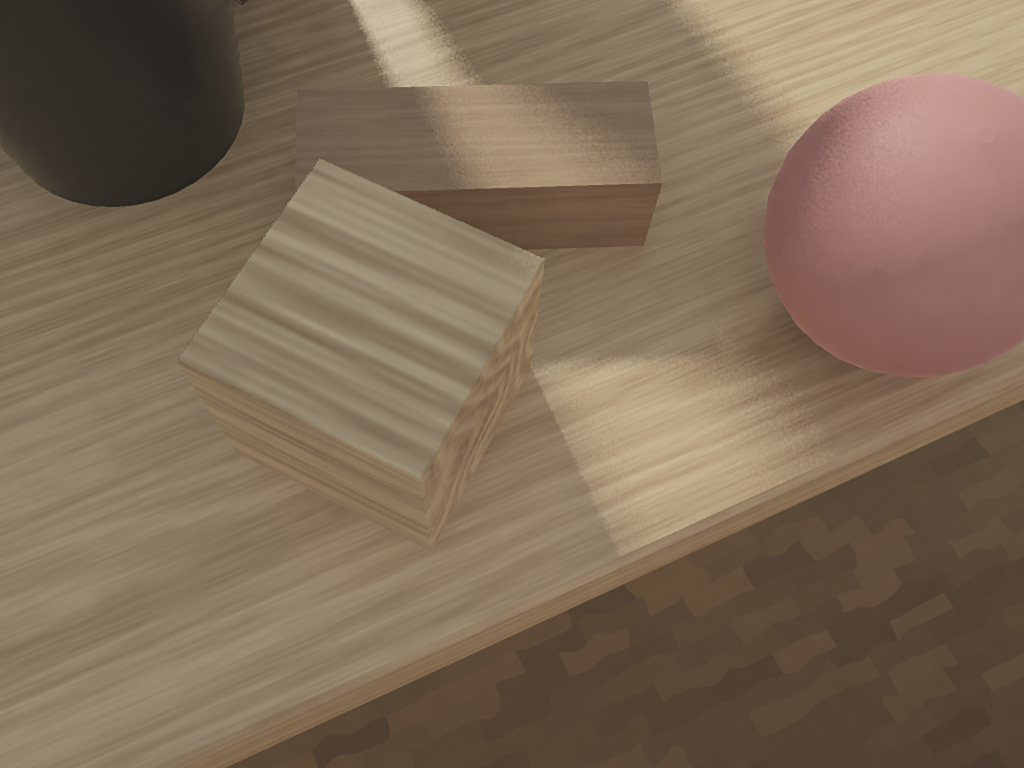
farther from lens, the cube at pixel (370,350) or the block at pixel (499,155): The block
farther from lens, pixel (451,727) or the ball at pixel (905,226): Pixel (451,727)
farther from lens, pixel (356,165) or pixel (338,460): Pixel (356,165)
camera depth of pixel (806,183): 0.211 m
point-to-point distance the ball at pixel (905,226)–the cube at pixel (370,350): 0.106 m
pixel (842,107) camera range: 0.214 m
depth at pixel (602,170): 0.235 m
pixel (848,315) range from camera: 0.209 m
